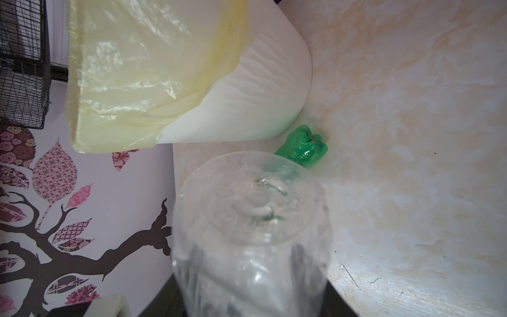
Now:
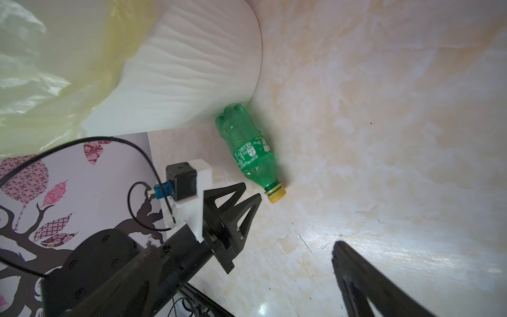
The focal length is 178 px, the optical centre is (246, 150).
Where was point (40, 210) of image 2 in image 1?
[63, 212]
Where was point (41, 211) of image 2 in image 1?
[64, 212]
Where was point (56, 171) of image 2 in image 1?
[84, 174]
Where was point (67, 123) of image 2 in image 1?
[158, 126]
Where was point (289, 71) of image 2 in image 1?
[341, 97]
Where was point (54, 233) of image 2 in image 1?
[71, 237]
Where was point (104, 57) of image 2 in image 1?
[215, 69]
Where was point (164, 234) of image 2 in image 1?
[173, 250]
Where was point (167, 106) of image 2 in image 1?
[232, 119]
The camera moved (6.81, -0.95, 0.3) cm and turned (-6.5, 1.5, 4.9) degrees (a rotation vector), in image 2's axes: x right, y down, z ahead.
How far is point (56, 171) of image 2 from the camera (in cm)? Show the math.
Same point in image 1: (84, 174)
Lens distortion: small
Corrected for the turn = (84, 174) rotated by (6.5, -1.5, -4.9) degrees = (79, 168)
Parallax in x = 79 - 56 = 23 px
Pixels from centre = 79 - 246 = -167 px
Depth = (focal length * move right - pixels from centre * move ahead) / parallax = (178 * 6.81 - (-167) * 0.3) / 23 = (1212.18 - (-50.1)) / 23 = 1262.28 / 23 = 54.9 cm
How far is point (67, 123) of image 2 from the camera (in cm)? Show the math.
Same point in image 1: (158, 126)
Lens distortion: small
Corrected for the turn = (158, 126) rotated by (6.5, -1.5, -4.9) degrees = (148, 113)
Parallax in x = 148 - 67 = 81 px
Pixels from centre = 148 - 246 = -98 px
Depth = (focal length * move right - pixels from centre * move ahead) / parallax = (178 * 6.81 - (-98) * 0.3) / 81 = (1212.18 - (-29.4)) / 81 = 1241.58 / 81 = 15.3 cm
